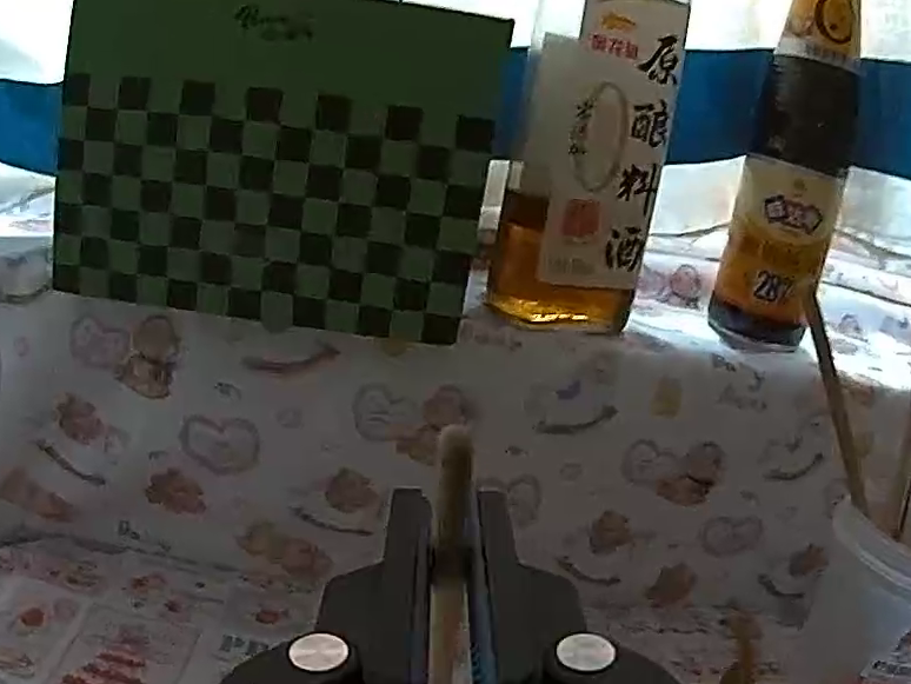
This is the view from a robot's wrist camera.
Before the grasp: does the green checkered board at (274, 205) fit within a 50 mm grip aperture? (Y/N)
N
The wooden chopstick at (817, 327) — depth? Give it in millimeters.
273 mm
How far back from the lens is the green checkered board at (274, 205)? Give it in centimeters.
26.8 cm
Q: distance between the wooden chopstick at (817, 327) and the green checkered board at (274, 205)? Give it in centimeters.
22.6 cm
